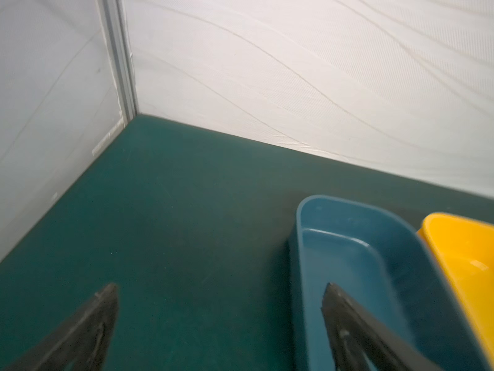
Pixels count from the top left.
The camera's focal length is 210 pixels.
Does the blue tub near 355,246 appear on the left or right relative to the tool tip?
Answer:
Right
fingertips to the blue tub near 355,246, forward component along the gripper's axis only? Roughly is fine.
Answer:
About 7 inches
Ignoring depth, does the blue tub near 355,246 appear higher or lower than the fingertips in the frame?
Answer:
Higher
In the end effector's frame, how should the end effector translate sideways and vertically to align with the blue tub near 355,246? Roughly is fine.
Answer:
Right by 8 inches and down by 6 inches
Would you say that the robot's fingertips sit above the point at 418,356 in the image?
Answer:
Yes
